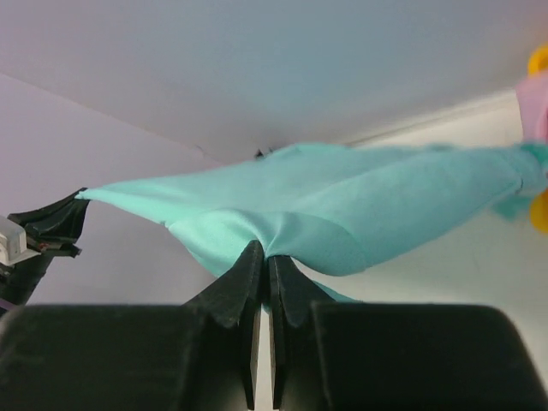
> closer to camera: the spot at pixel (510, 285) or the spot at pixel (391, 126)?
the spot at pixel (510, 285)
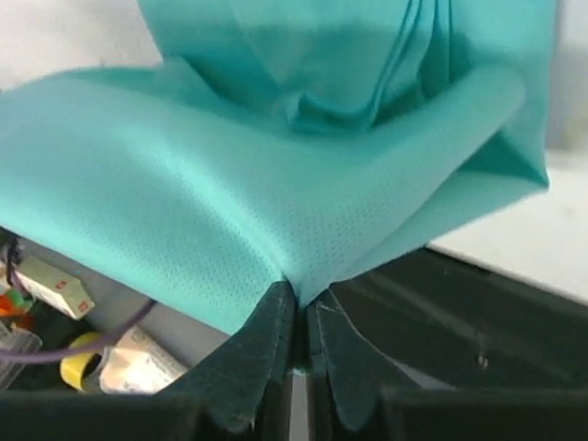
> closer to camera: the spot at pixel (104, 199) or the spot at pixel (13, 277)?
the spot at pixel (104, 199)
